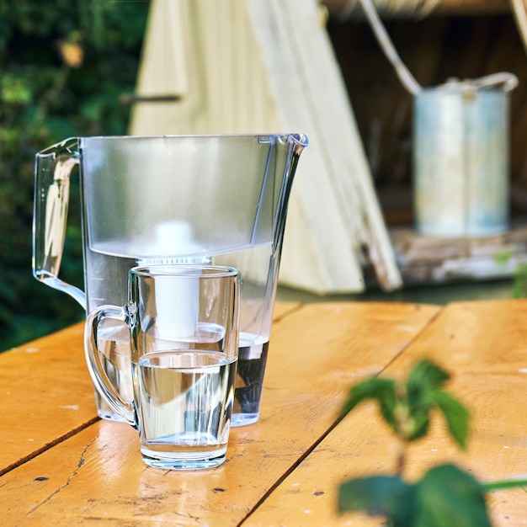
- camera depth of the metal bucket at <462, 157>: 325.6 cm
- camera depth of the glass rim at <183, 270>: 106.8 cm
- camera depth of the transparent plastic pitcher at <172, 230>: 113.0 cm
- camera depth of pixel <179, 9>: 357.6 cm
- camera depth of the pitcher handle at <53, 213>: 120.5 cm
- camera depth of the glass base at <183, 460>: 103.4 cm
